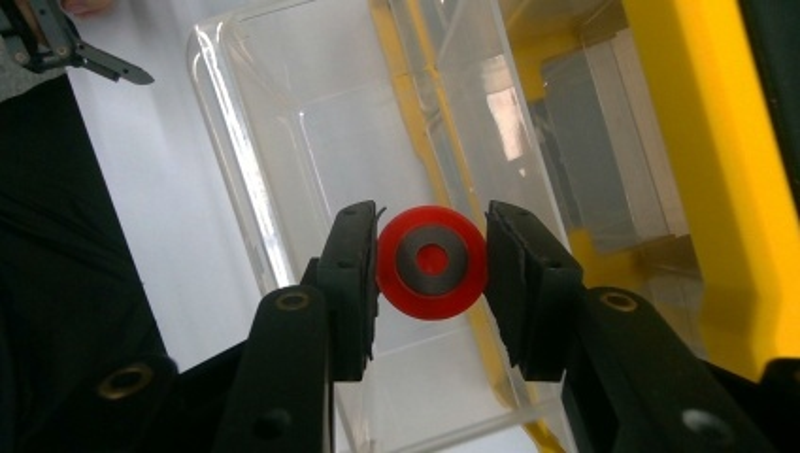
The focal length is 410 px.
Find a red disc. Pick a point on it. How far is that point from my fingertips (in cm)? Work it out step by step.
Where the fingertips would meet: at (431, 250), depth: about 11.2 cm
Red disc: at (429, 306), depth: about 8.8 cm
Forward = object depth - fingertip depth = 8.8 - 11.2 = -2.4 cm
Right of the fingertips: about -0.2 cm
Down from the fingertips: about 1.1 cm
Straight-line distance = sqrt(forward^2 + right^2 + down^2) = sqrt((-2.4)^2 + (-0.2)^2 + 1.1^2) = 2.6 cm
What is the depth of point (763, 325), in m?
0.086
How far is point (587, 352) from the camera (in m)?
0.065
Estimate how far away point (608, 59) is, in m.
0.200
